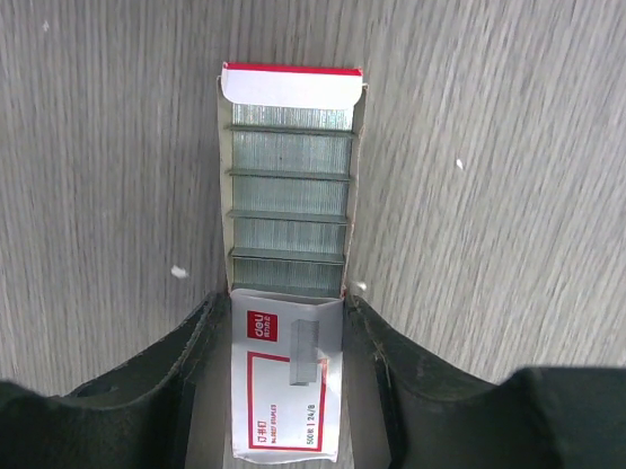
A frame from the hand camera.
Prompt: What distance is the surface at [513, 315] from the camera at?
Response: That's 15.4 centimetres.

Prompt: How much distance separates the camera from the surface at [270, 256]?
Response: About 13.1 centimetres from the camera.

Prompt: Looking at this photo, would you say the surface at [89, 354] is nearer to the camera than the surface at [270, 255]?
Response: no

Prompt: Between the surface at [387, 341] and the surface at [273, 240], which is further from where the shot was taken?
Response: The surface at [273, 240] is farther.

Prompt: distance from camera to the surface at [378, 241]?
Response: 14.5 centimetres, roughly.

